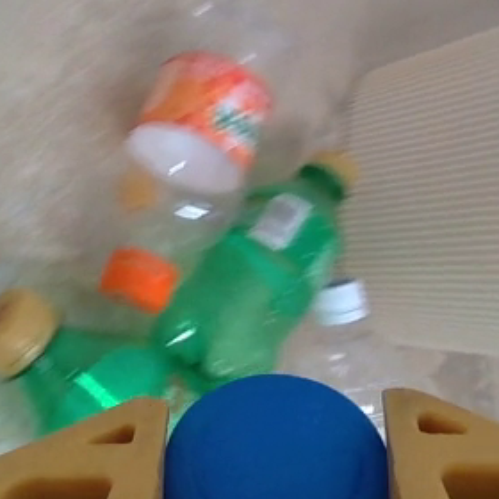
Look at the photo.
Q1. Is the green bottle at (230, 316) over 8 cm wide?
A1. no

Q2. The orange-label bottle at (207, 93) won't move. To reach it, does the green bottle at (230, 316) go up or down in the image?
A2. up

